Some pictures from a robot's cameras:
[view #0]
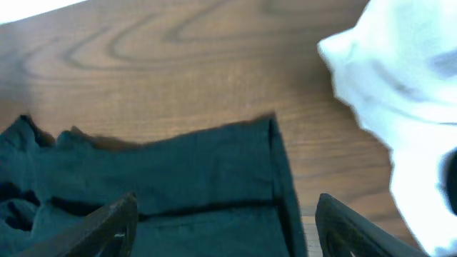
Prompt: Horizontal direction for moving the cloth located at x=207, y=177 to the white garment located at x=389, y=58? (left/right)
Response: Right.

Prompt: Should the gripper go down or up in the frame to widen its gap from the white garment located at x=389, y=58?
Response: Down.

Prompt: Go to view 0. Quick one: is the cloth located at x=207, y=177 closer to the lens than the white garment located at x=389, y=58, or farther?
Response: Farther.

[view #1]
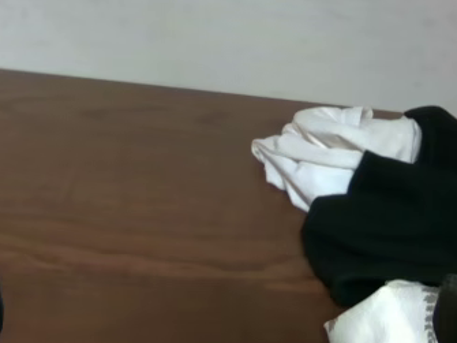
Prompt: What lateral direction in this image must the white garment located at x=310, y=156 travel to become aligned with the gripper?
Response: Left.

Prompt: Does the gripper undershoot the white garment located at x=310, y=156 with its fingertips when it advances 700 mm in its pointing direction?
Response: No.

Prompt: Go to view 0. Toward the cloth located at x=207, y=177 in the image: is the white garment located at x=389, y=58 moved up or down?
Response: Down.

